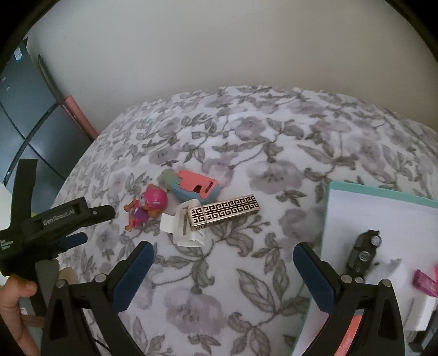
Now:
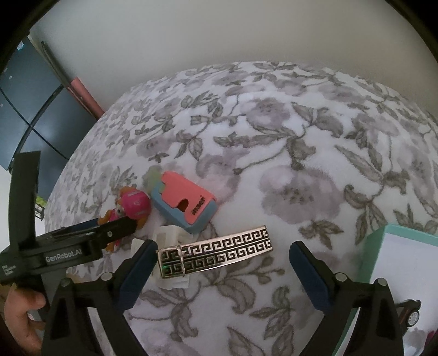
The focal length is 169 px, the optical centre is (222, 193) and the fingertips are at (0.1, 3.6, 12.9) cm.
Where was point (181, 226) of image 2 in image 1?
[198, 200]
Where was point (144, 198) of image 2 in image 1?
[162, 192]
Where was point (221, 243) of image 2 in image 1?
[227, 204]
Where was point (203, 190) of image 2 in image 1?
[210, 178]
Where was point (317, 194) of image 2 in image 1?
[286, 175]
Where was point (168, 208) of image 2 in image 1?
[186, 192]
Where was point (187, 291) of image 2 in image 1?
[203, 249]
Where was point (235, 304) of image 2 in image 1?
[239, 250]
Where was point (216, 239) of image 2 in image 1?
[224, 201]
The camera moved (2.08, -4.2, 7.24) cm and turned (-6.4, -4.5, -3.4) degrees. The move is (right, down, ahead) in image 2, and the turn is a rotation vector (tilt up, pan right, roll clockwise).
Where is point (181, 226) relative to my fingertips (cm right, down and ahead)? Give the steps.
Match in image 1: (198, 200)
Lens distortion: small
Corrected for the turn = (198, 200) rotated by (6.4, 4.5, 3.4) degrees = (212, 180)
Parallax in y = 180 - 226 = -46 px
Pixels from centre = 180 - 193 = -13 px
Depth = (focal length × move down - pixels from centre × move ahead) / parallax = (169 × (-4.2) - (-13) × 7.24) / (-46) = (-709.8 - (-94.12)) / (-46) = -615.68 / (-46) = 13.4 cm
Right of the camera ≈ -3.3 cm
Down from the camera ≈ 2.8 cm
From the fingertips = (right, down, depth) - fingertips = (-3.3, 2.8, 13.4) - (0.1, 3.6, 12.9) = (-3.4, -0.8, 0.5) cm
If I closed now, would that point be between the fingertips? maybe
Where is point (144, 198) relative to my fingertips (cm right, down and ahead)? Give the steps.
Match in image 1: (162, 192)
Lens distortion: too large to triangulate
Depth ≈ 16.8 cm
Right of the camera ≈ -8.3 cm
Down from the camera ≈ 0.6 cm
From the fingertips = (right, down, depth) - fingertips = (-8.3, 0.6, 16.8) - (0.1, 3.6, 12.9) = (-8.4, -3.0, 3.9) cm
If I closed now, would that point be between the fingertips? no
